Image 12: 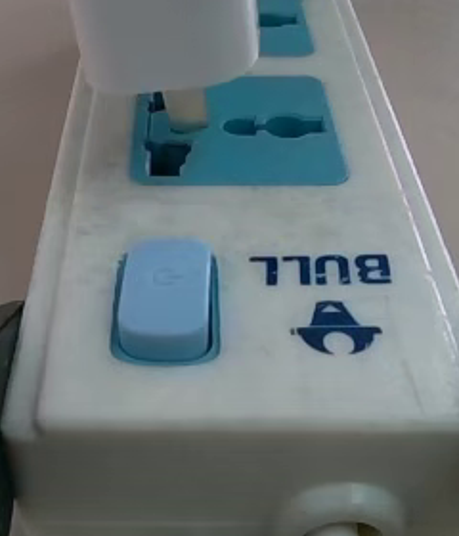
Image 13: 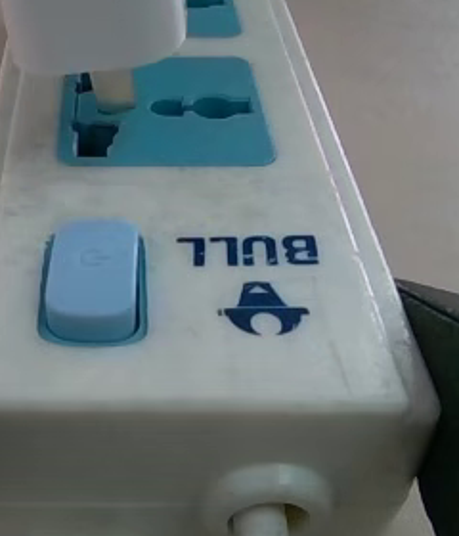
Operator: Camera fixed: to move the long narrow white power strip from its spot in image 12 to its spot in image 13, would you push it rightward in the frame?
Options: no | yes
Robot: no
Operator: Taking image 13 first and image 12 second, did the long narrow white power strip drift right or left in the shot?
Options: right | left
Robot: right
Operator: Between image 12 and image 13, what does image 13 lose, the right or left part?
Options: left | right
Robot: left
